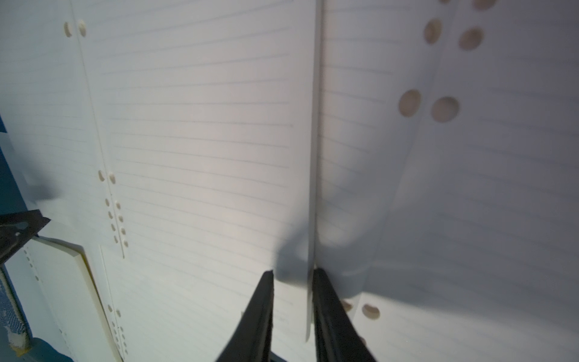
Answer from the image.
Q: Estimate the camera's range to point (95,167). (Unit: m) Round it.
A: 0.15 m
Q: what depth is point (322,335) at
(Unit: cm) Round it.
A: 8 cm
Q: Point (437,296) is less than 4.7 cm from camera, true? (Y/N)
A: N
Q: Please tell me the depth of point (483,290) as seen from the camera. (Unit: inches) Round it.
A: 3 in
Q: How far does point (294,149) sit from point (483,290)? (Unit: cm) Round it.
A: 9 cm
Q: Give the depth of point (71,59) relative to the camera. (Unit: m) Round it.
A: 0.13 m
